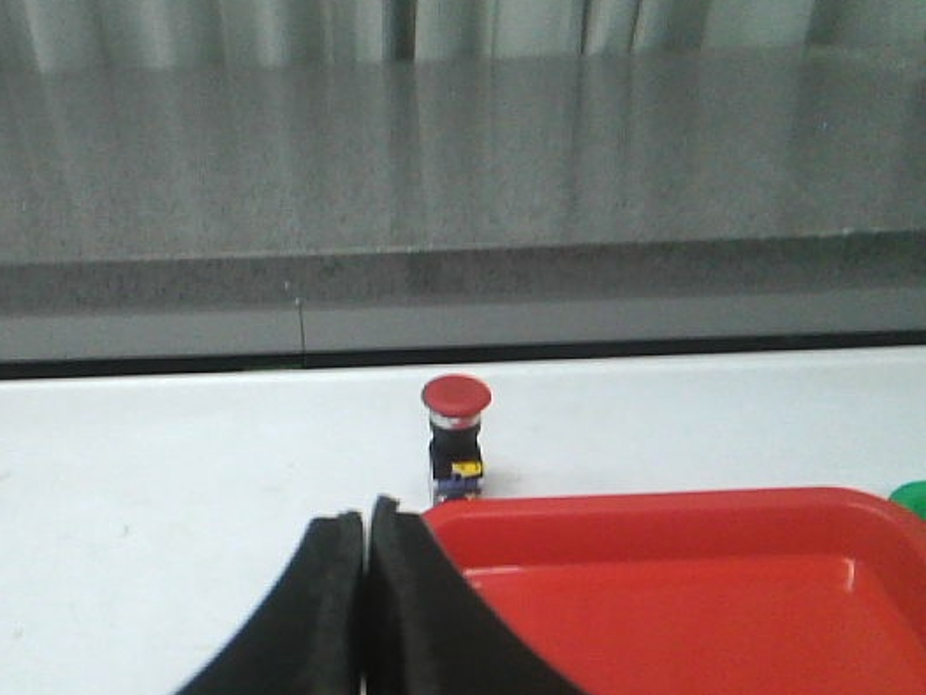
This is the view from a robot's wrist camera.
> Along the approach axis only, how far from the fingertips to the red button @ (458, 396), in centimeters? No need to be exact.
That'd be 34 centimeters.
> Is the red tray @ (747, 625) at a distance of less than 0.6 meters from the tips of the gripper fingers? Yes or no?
yes
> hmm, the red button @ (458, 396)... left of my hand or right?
I'd say right.
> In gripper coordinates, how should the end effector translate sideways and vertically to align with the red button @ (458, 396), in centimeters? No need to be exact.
Go 6 centimeters right and 11 centimeters down.
